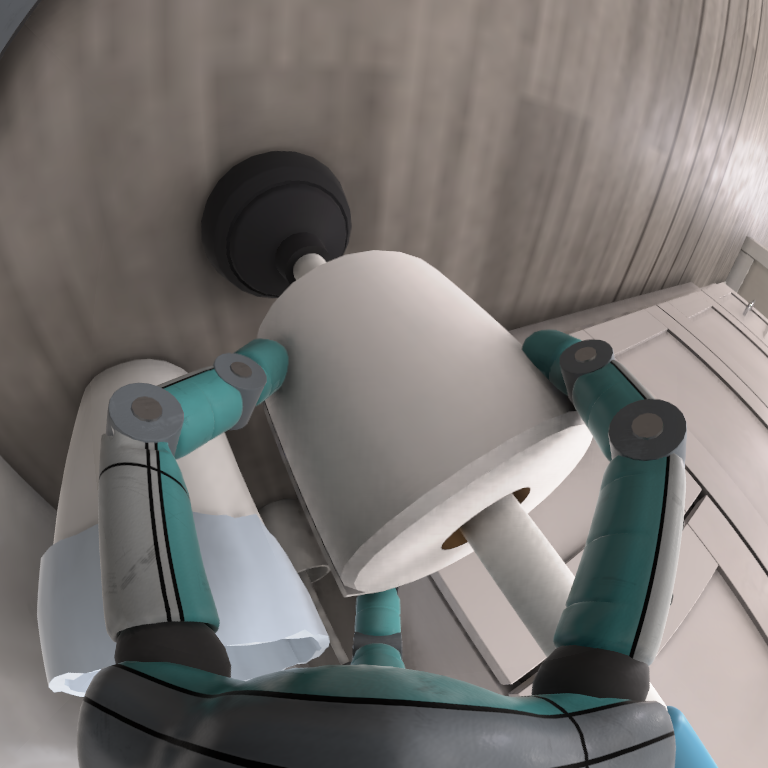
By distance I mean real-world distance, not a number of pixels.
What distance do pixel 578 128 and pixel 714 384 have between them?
439 mm

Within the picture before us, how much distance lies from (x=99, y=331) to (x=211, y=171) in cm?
17.3

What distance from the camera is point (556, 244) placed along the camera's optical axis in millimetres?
485

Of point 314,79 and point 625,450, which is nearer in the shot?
point 625,450

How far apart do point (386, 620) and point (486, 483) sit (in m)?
0.078

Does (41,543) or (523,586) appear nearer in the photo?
(523,586)

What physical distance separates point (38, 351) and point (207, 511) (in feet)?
0.769

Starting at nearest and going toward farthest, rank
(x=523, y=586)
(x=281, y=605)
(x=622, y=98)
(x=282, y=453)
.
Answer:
(x=523, y=586) → (x=282, y=453) → (x=281, y=605) → (x=622, y=98)

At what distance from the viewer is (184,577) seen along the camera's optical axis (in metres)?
0.047

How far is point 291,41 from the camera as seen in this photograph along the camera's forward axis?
7.37 inches

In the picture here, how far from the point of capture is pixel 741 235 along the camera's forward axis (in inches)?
39.60

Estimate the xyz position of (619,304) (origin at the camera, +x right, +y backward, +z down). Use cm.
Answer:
(52.1, -70.1, -17.6)

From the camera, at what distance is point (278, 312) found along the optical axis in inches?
5.20

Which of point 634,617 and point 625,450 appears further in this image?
point 625,450

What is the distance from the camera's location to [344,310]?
0.382 feet

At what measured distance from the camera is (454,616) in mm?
230

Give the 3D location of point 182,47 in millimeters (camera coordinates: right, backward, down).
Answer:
(-139, -155, -232)

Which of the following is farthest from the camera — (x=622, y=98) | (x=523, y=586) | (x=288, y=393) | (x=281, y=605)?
(x=622, y=98)

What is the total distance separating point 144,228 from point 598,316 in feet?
2.423

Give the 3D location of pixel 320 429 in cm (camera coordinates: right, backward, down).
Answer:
(-1.8, -10.2, 1.3)

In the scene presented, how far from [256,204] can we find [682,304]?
0.826 metres

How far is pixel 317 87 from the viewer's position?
223 millimetres

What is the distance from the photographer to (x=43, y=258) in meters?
0.198
